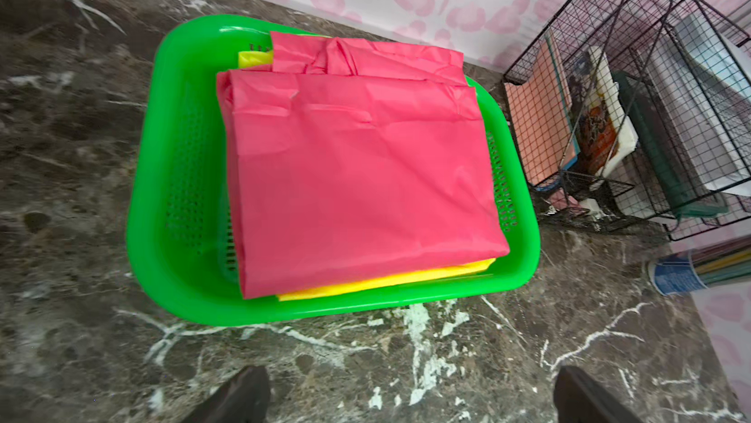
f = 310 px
1. Tell me whether the jaws would still fall short of the green basket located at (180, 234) once pushed 10 centimeters along their axis. Answer yes or no.
Yes
2. Tell me whether the jaws would still fall short of the fabric located at (388, 208) once pushed 8 centimeters along their axis. Answer yes or no.
Yes
3. Which way is the green basket from the gripper, left or right?
Left
4. Relative to the gripper, is the fabric located at (388, 208) on the left? Answer yes or no.
Yes
